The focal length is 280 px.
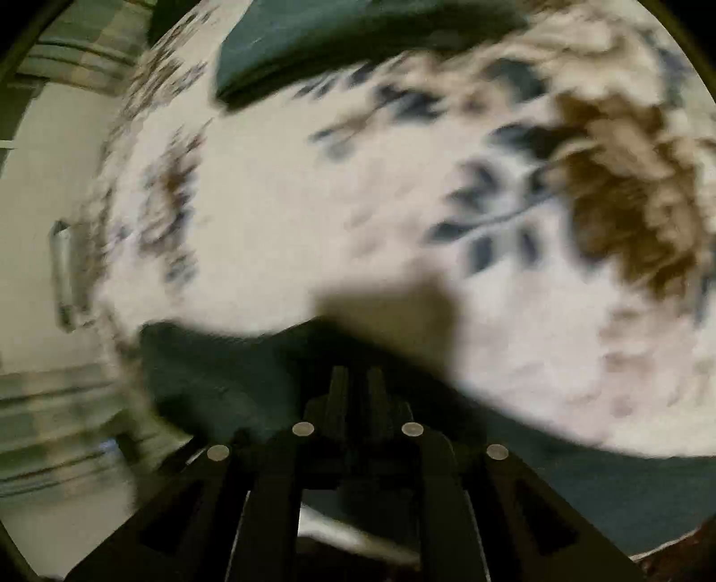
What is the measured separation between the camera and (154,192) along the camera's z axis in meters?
0.199

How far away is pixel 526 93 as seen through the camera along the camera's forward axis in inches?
3.50

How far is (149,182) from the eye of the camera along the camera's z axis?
0.665 feet

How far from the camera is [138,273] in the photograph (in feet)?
0.717

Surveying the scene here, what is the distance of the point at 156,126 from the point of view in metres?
0.199

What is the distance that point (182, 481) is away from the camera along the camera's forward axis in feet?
0.167

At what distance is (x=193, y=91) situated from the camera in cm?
17.5

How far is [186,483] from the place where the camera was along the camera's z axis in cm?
5.1

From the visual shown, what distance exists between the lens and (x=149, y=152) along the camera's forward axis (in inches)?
8.03
